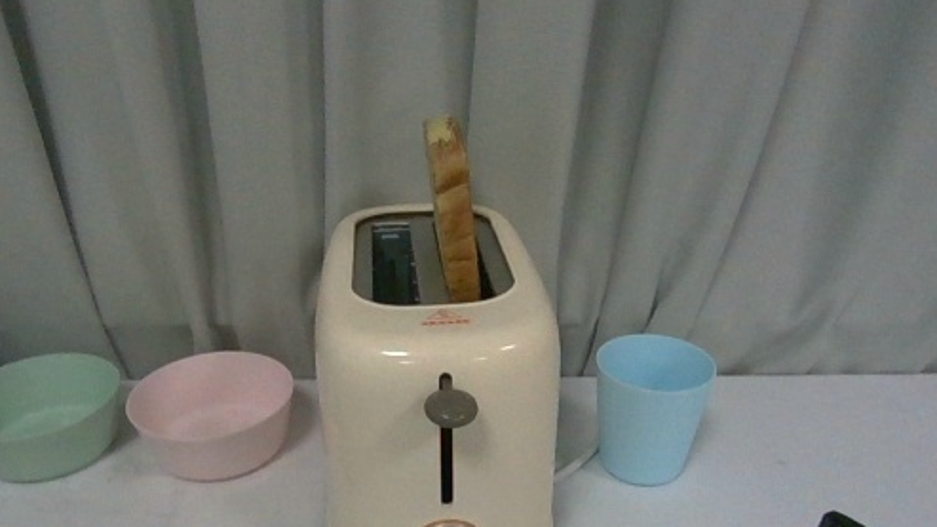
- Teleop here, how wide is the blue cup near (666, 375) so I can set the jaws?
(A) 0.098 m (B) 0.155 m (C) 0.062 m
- C
